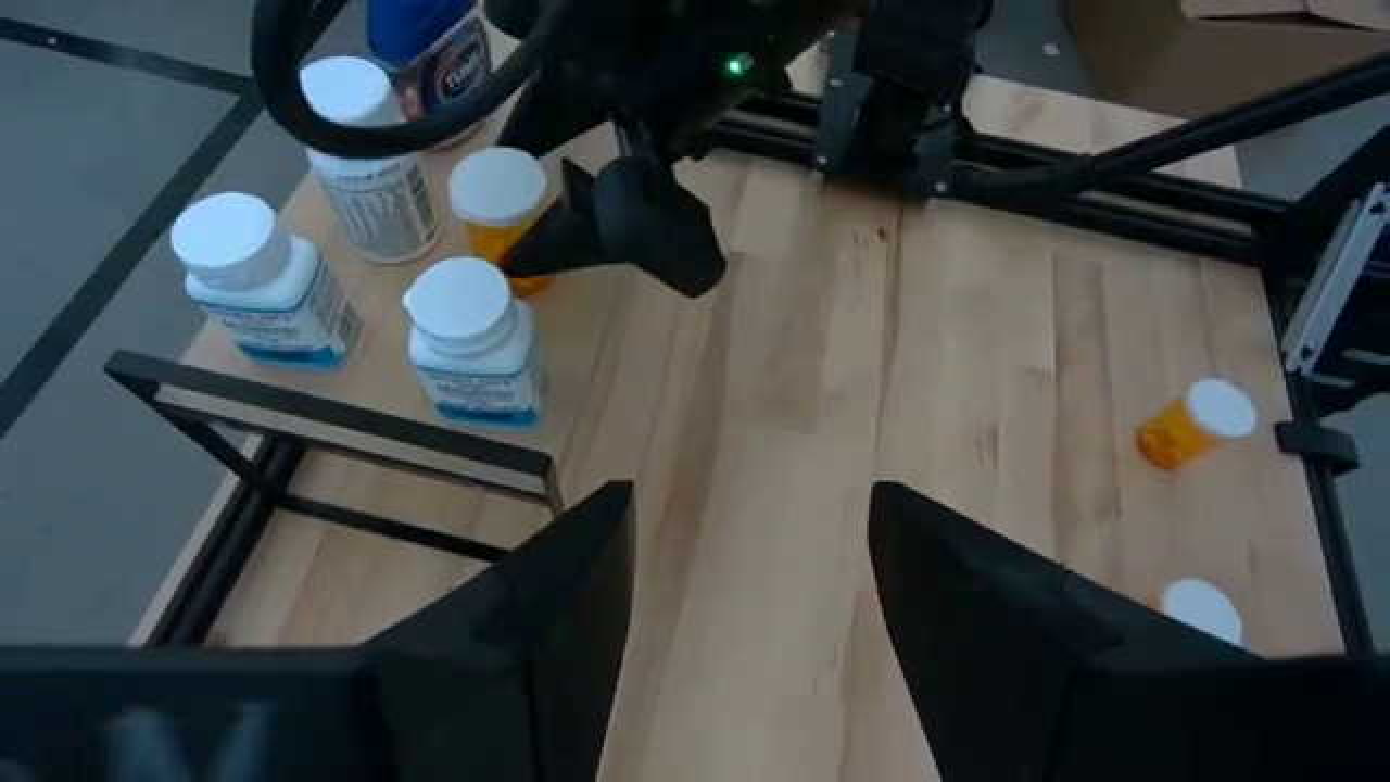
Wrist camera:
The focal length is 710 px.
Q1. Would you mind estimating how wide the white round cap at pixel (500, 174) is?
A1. 4.2 centimeters

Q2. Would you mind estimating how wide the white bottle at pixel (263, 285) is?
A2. 5.4 centimeters

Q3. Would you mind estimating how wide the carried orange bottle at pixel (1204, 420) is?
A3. 4.4 centimeters

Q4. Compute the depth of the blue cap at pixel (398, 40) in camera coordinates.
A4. 35.3 centimeters

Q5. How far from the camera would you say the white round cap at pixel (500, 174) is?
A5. 32.9 centimeters

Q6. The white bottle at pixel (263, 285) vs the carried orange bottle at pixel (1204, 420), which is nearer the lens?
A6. the white bottle

